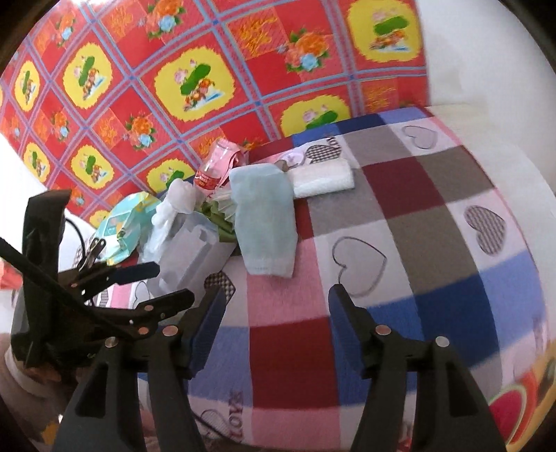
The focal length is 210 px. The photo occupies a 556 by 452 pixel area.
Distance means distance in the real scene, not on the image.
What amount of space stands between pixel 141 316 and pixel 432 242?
0.24m

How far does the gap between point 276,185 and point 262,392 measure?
19.9 cm

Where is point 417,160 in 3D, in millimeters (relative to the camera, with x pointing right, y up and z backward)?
(168, 88, -207)

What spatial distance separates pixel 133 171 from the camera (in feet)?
1.14

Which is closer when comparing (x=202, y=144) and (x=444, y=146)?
(x=444, y=146)

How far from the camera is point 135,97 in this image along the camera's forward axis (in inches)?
8.94

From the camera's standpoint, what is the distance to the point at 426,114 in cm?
23.6

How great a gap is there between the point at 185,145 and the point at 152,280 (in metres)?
0.23

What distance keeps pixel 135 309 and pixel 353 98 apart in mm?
375

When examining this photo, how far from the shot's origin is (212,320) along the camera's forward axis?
8.9 centimetres

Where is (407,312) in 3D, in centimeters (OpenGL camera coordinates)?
(10.2, -6.2, -13.8)

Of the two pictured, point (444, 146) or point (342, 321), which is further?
point (444, 146)

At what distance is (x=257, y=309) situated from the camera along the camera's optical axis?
0.623 ft

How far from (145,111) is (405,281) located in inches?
16.14

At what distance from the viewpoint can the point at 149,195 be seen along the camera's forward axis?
0.32 meters

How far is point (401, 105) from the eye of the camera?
266 millimetres

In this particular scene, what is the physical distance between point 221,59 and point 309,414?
0.40 metres

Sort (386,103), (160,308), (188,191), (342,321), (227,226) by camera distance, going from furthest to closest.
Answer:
(386,103)
(188,191)
(227,226)
(160,308)
(342,321)

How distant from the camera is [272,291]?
0.19 metres

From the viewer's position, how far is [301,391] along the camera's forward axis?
13.6 cm

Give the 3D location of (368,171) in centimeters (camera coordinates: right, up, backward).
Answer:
(10.4, 7.1, -22.4)

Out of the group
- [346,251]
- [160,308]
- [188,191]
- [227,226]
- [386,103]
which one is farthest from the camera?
[386,103]

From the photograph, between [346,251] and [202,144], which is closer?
[346,251]
